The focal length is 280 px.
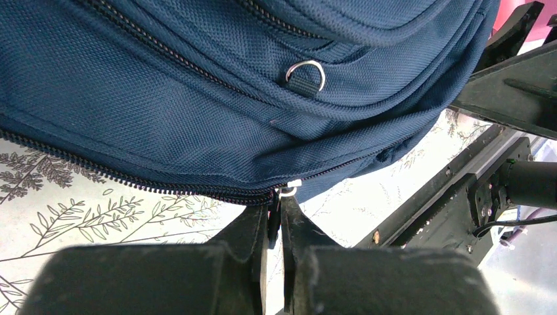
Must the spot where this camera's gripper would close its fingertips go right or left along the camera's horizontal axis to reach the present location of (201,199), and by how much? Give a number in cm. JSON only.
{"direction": "left", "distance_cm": 4.7}

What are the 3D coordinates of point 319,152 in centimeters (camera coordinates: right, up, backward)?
(1.8, 0.4, -12.8)

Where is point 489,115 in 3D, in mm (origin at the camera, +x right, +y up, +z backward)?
(138, 30, -184)

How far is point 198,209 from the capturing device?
0.578 feet

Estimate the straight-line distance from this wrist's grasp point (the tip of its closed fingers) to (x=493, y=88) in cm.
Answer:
15.6

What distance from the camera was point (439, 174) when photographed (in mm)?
351

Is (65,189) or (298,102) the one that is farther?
(65,189)

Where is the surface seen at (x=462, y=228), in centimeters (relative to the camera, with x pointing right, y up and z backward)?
(23.5, -8.7, -35.9)

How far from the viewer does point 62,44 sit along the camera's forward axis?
0.084 metres

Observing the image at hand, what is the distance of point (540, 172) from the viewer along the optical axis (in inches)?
14.31

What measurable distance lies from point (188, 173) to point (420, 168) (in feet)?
0.891

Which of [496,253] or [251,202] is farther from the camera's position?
[496,253]

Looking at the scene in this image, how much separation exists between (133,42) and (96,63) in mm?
13

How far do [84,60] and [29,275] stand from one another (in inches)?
4.45

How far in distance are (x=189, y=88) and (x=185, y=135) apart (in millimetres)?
18

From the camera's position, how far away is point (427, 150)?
31.3cm

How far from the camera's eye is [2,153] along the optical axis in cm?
12.7

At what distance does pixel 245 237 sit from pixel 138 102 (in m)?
0.059

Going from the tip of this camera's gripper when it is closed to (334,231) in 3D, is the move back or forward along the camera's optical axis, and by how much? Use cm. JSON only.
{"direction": "forward", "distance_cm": 9.1}

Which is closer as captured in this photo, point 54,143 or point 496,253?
point 54,143

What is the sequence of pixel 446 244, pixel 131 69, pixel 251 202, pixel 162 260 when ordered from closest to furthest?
pixel 162 260 < pixel 131 69 < pixel 251 202 < pixel 446 244

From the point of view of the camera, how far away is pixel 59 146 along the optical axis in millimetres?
103

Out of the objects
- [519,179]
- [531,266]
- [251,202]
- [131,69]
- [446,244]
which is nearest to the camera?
[131,69]

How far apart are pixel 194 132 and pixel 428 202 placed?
320mm

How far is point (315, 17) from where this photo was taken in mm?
86

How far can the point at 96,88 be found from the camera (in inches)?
3.58

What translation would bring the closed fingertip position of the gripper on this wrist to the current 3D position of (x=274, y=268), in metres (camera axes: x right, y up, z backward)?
(-0.002, -0.062, -0.060)
